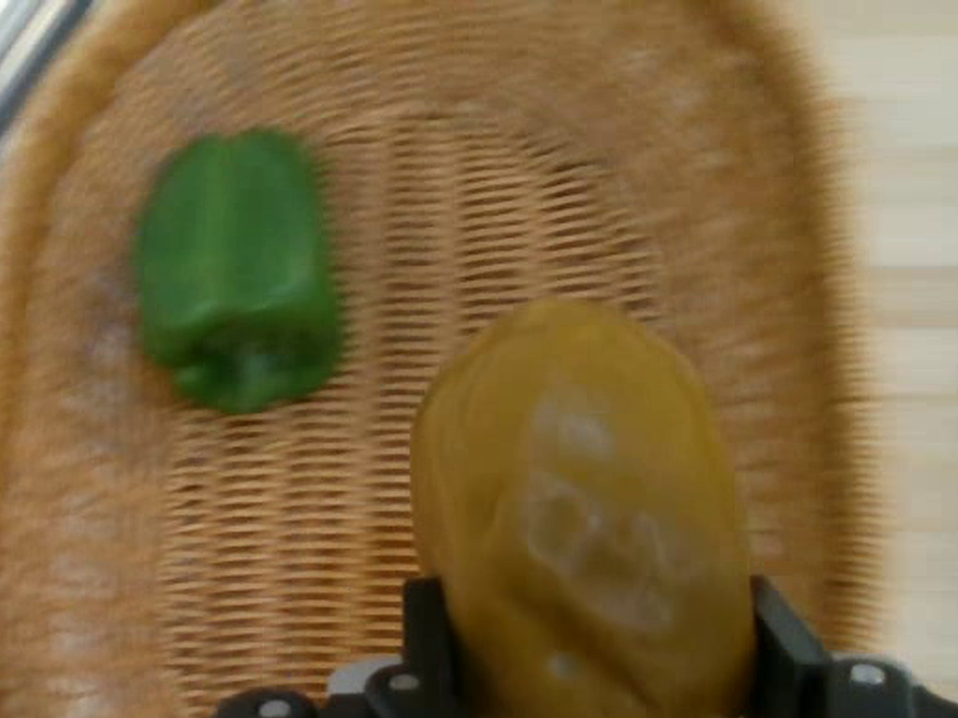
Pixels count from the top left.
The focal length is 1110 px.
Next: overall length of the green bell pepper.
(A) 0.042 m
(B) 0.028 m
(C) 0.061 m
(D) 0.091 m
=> (D) 0.091 m
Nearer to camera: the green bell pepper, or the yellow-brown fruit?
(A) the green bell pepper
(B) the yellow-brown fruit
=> (B) the yellow-brown fruit
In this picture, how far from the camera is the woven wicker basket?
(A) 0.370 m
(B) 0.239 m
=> (A) 0.370 m
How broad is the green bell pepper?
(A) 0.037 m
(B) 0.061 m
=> (B) 0.061 m
